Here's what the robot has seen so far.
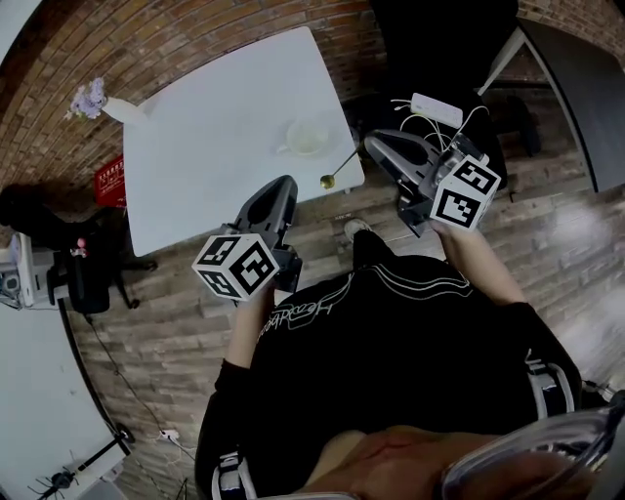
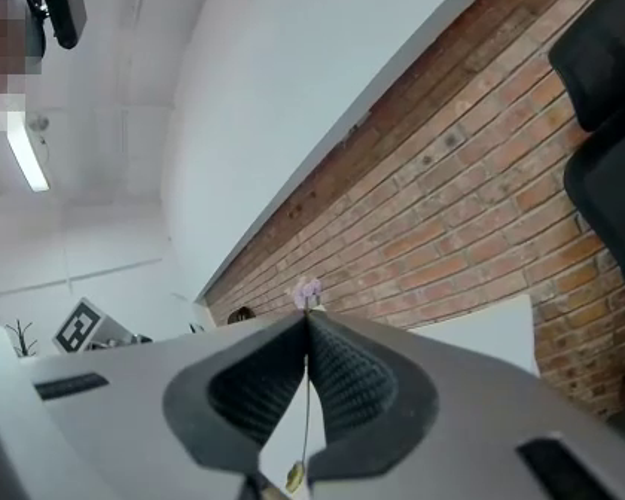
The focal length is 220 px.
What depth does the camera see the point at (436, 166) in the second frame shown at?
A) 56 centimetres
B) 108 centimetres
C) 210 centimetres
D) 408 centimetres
A)
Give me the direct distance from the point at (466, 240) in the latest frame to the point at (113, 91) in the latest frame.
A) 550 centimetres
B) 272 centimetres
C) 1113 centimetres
B)
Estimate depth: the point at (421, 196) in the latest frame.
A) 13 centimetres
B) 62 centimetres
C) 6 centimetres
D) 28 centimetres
B)
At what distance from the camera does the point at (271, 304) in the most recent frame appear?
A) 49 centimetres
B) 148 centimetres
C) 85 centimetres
B)
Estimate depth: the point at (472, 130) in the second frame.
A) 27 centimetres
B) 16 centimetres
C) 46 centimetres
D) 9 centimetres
C)
